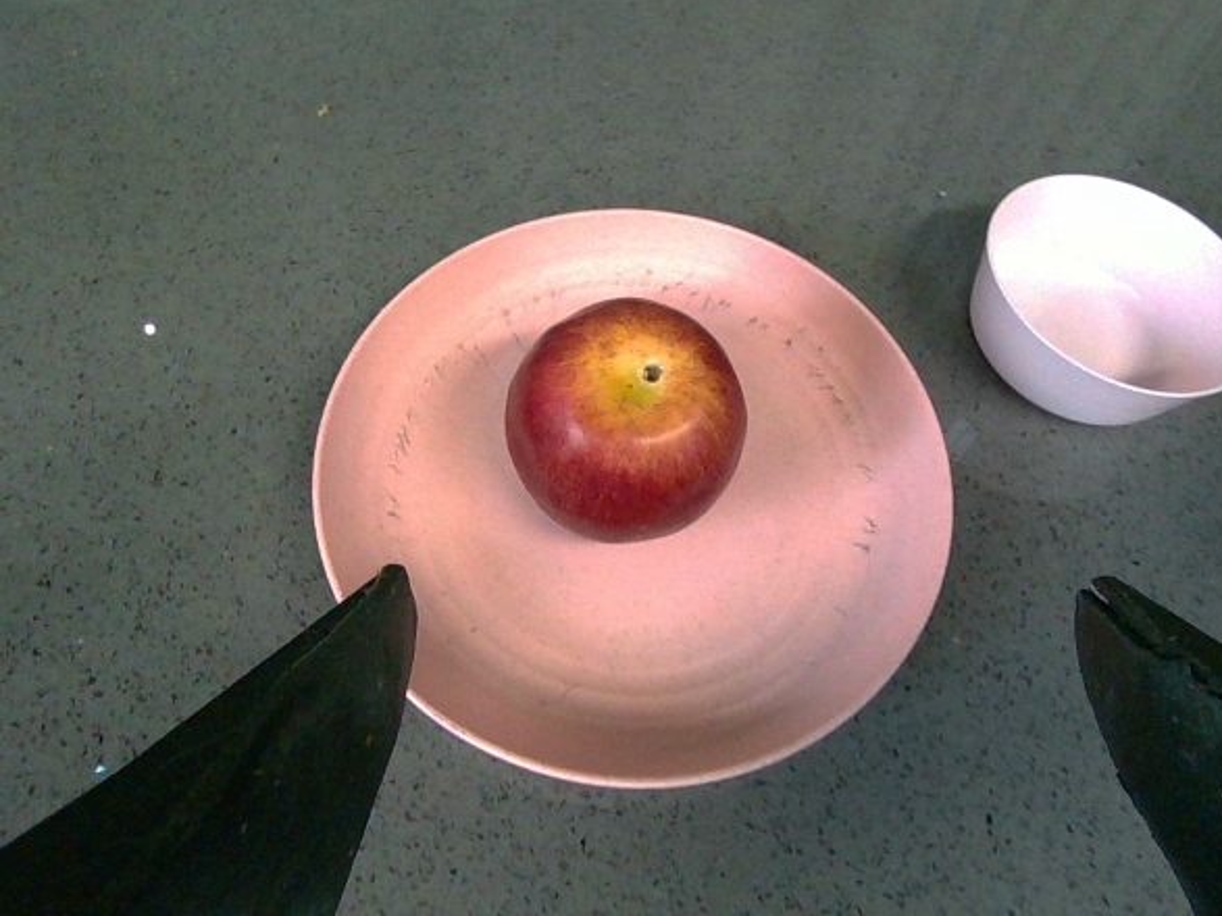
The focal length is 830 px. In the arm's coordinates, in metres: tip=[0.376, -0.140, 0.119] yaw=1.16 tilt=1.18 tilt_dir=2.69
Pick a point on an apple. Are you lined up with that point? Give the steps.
Apple: pixel (627, 417)
Going straight down, the gripper lands at: (618, 868)
Offset right in the image ~ -0.007 m
Offset up in the image ~ 0.105 m
Image right, in the arm's axes = (cos(yaw), sin(yaw)) = (cos(1.16), sin(1.16)) = (0.399, 0.917)
Image up, in the arm's axes = (-sin(yaw), cos(yaw)) = (-0.917, 0.399)
Move = offset right * image right + offset up * image up = -0.007 * (0.399, 0.917) + 0.105 * (-0.917, 0.399) = (-0.099, 0.035) m
New position = tip + move = (0.376, -0.140) + (-0.099, 0.035) = (0.277, -0.105) m
Distance to move = sqrt((-0.099)**2 + 0.035**2) = 0.105 m
Lined up (within 0.02 m)? 0.105 >= 0.02, so no
